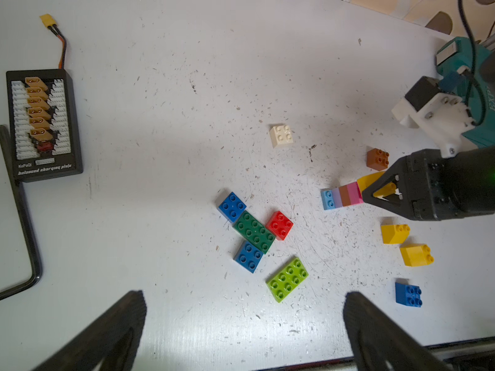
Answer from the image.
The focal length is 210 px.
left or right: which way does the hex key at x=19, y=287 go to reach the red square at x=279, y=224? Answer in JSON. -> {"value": "right"}
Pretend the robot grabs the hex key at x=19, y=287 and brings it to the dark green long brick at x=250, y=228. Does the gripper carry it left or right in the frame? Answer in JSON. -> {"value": "right"}
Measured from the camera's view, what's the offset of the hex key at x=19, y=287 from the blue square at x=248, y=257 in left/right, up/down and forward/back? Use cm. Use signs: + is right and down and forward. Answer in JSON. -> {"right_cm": -27.0, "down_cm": 1.4, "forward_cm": -6.1}
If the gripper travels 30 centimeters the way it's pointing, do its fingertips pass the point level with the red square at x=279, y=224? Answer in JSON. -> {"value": true}
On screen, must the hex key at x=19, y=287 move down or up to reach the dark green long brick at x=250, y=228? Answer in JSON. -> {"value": "up"}
